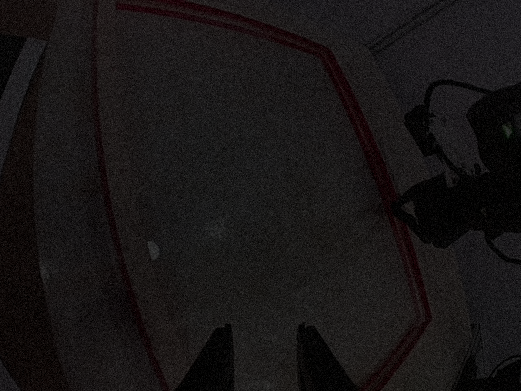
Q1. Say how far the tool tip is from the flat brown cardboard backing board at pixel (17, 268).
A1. about 5.1 inches

